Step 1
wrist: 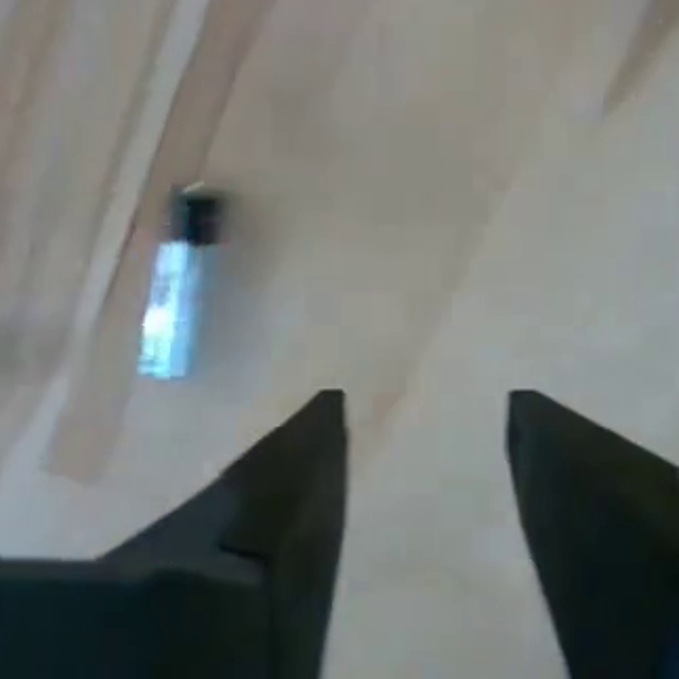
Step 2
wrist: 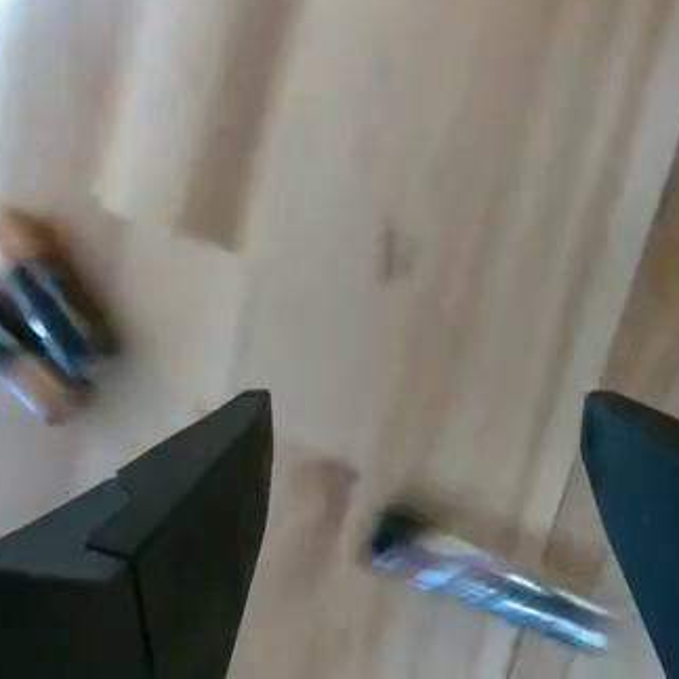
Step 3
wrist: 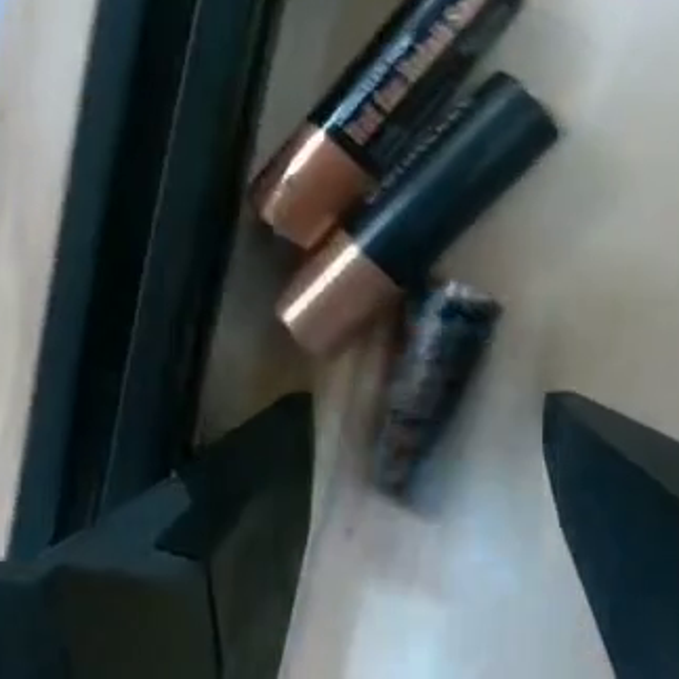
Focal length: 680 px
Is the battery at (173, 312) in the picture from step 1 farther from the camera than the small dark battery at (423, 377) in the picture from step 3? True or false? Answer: true
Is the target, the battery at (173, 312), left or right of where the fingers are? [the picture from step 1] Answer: left
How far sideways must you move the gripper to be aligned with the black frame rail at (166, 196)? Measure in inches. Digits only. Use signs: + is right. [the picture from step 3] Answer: -1.6
